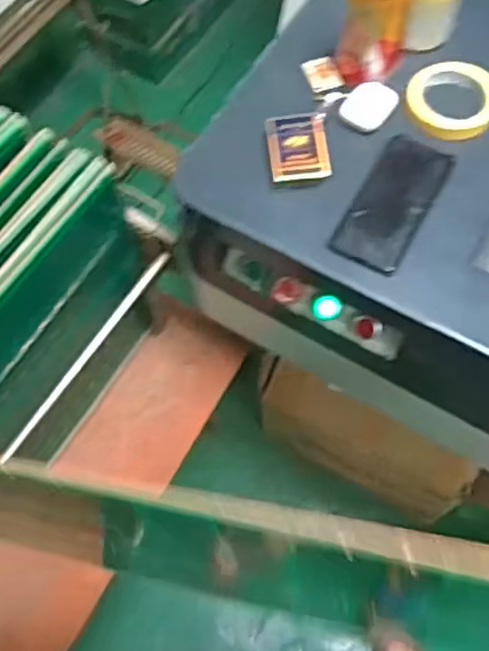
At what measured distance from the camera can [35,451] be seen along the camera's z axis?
35.25 inches

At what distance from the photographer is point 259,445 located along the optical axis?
1.43 m

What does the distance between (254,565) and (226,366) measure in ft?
1.79

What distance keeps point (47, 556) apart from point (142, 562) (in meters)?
0.37

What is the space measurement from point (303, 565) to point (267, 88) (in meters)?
0.96

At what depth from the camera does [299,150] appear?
73.6cm

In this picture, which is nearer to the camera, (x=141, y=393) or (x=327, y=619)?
(x=141, y=393)

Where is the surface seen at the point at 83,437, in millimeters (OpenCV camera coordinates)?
(-233, 163, 955)

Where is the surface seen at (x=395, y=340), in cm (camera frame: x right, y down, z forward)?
(17.2, 1.7, 76.4)

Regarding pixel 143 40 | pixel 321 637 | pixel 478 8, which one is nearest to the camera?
pixel 478 8

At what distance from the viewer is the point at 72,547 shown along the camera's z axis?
1014 mm

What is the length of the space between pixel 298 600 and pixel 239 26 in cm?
168.1

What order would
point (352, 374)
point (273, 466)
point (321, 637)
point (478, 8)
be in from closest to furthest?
point (478, 8), point (352, 374), point (321, 637), point (273, 466)

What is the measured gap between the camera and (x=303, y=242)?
70.6cm

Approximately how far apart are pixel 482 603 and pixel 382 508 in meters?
0.26

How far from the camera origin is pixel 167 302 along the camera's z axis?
0.99 metres

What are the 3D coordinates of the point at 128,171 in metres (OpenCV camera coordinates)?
(-0.274, -0.363, 1.552)

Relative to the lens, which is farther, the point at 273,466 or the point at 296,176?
the point at 273,466

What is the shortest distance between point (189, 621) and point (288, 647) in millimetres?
200

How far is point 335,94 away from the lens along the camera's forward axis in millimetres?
782

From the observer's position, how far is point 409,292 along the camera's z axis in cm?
68.0

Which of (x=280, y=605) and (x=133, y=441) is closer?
(x=133, y=441)

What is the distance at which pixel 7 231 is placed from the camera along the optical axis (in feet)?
2.32
